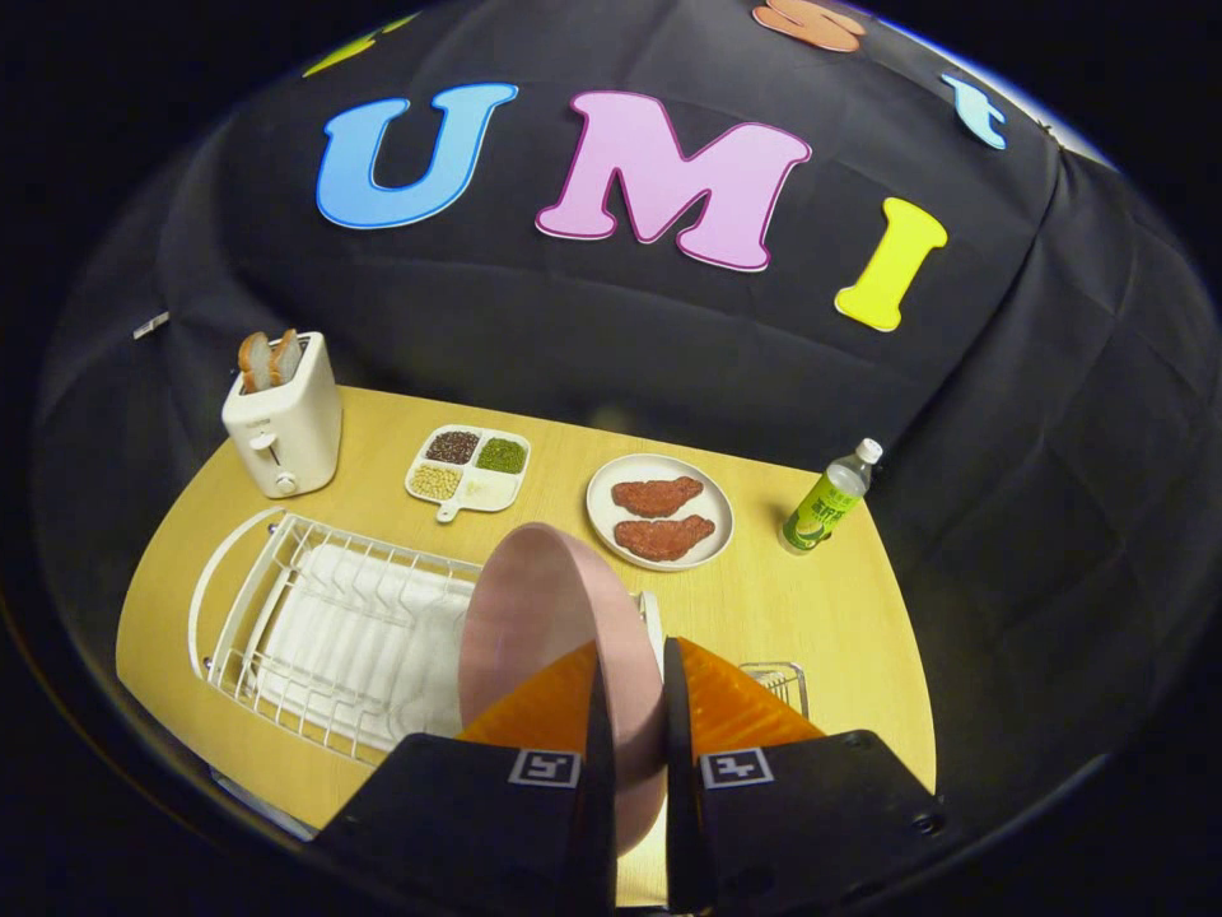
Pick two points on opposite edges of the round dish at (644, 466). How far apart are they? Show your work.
True size ≈ 19.5 cm
Edge pixels: (588, 512), (732, 512)
Size in pixels = 732 - 588 = 144 px
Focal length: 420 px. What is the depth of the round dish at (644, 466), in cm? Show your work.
Depth = focal length · true size / size in pixels = 420 · 19.5 / 144 = 56.9 cm
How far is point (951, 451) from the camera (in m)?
0.770
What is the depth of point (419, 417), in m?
0.584
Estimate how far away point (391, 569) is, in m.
0.379
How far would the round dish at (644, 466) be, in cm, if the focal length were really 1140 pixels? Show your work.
Depth = focal length · true size / size in pixels = 1140 · 19.5 / 144 = 154.4 cm
